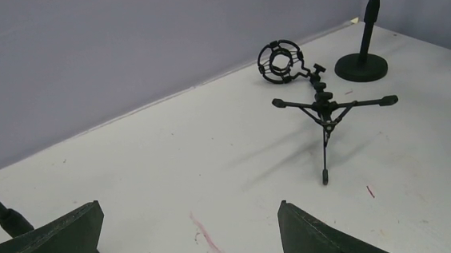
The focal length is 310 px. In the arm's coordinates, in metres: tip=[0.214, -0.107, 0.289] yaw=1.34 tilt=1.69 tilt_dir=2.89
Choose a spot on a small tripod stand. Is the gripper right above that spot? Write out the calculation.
Small tripod stand: pixel (325, 112)
Where the gripper would land: below the image
Gap right in the image: about 0.175 m
Gap up in the image: about 0.337 m
Image right, in the arm's axes = (cos(yaw), sin(yaw)) = (cos(1.34), sin(1.34)) = (0.229, 0.973)
Image up, in the arm's axes = (-sin(yaw), cos(yaw)) = (-0.973, 0.229)
Move = gap right * image right + gap up * image up = 0.175 * (0.229, 0.973) + 0.337 * (-0.973, 0.229) = (-0.288, 0.247) m
New position = tip + move = (0.214, -0.107) + (-0.288, 0.247) = (-0.074, 0.140) m
Length of the move = sqrt((-0.288)^2 + 0.247^2) = 0.379 m
Lined up (within 0.02 m)? 0.379 >= 0.02, so no
